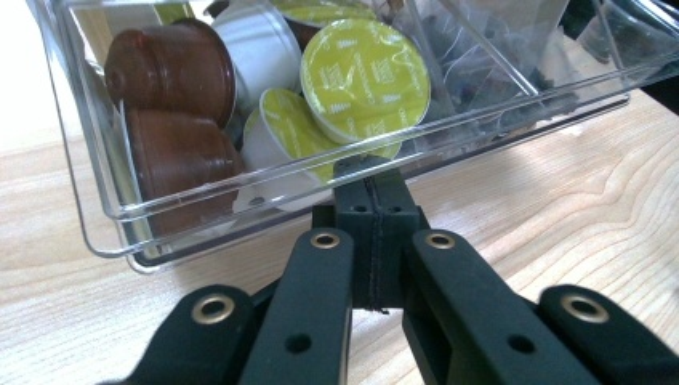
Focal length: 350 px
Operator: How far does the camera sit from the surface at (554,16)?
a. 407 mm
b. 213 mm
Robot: b
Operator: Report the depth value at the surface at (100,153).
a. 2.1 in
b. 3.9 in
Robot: b
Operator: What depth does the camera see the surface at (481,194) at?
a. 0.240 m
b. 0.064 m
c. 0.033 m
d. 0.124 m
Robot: a
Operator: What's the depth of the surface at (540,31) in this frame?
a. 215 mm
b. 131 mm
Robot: a
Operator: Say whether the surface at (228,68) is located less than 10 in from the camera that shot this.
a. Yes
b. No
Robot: a
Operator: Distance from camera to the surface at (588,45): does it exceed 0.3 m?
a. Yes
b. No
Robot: b
